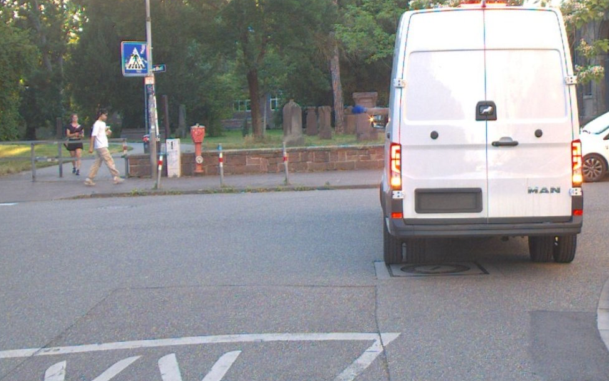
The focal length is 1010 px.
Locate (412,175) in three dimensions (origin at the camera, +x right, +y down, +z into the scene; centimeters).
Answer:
(104, -13, 968)

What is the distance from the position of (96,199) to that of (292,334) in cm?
1539

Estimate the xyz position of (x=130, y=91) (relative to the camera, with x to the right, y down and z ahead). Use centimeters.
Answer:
(-1157, -631, 6794)

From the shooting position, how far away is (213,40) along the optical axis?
42.0 meters

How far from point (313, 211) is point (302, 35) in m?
26.1

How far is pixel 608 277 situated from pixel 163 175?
18296mm

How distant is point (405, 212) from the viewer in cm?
971

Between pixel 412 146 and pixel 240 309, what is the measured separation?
2.43 meters

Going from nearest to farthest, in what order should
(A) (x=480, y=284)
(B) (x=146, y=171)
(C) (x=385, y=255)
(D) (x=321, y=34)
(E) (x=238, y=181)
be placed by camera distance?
(A) (x=480, y=284)
(C) (x=385, y=255)
(E) (x=238, y=181)
(B) (x=146, y=171)
(D) (x=321, y=34)

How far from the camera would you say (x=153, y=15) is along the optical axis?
1655 inches

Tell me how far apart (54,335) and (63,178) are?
2071cm

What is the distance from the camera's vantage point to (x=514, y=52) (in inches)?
377

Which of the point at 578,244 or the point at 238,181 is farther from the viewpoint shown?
the point at 238,181

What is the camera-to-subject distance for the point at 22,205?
868 inches

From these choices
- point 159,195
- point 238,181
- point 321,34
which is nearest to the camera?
point 159,195

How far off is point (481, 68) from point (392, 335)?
3.20 m

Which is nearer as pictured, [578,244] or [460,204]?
[460,204]

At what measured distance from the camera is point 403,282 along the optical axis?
9.52m

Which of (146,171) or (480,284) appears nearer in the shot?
(480,284)

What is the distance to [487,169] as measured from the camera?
9636 millimetres

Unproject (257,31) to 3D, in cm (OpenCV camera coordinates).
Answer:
(-192, -610, 4054)

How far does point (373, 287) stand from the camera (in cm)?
931

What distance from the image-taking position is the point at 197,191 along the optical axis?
23.3m
